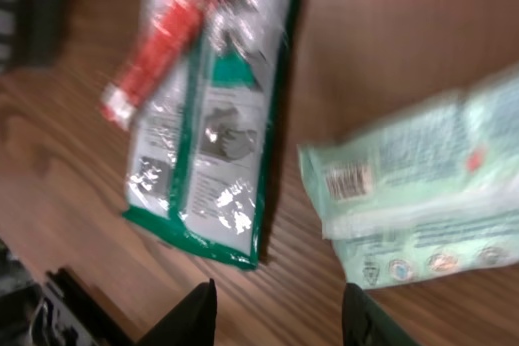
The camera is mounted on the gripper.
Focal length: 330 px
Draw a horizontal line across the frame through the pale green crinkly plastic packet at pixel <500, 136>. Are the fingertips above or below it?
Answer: below
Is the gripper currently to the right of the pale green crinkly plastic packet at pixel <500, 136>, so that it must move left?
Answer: no
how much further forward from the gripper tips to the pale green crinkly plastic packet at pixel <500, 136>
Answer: 4.9 centimeters
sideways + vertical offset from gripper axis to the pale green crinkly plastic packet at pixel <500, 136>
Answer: right by 8.5 centimeters, then up by 3.5 centimeters
